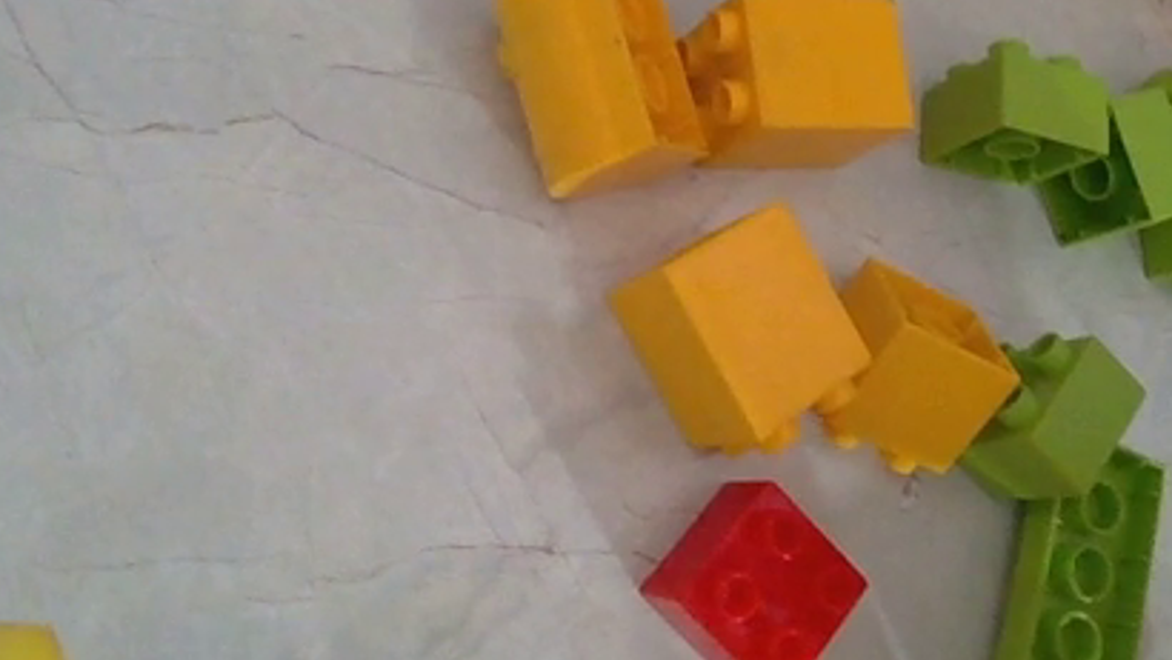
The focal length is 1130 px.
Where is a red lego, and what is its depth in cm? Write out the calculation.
Position in the image: (750, 584)
Endpoints: (692, 523), (821, 652)
Size in the image = √((821 − 692)² + (652 − 523)²) = 182 px
Physical size ≈ 3.6 cm
Depth = focal length × physical size / size in the image = 1130 × 3.6 / 182 = 22.4 cm
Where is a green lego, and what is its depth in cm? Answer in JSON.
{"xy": [1019, 118], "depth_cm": 25.5}
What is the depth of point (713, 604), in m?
0.214
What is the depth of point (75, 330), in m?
0.202
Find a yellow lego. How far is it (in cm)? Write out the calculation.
Position in the image: (738, 327)
Endpoints: (694, 247), (797, 428)
Size in the image = √((797 − 694)² + (428 − 247)²) = 208 px
Physical size ≈ 4.0 cm
Depth = focal length × physical size / size in the image = 1130 × 4.0 / 208 = 21.7 cm
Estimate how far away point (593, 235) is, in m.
0.244
